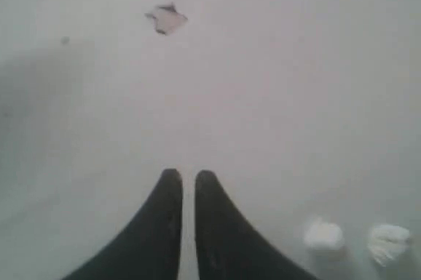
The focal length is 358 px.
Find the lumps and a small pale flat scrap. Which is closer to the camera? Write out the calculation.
Lumps: at (324, 236), depth ≈ 20.6 cm
Small pale flat scrap: at (166, 18), depth ≈ 23.8 cm
Comparison: 20.6 < 23.8
Closer to the camera: lumps
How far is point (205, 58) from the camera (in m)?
0.231
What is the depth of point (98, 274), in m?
0.063
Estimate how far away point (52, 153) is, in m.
0.222
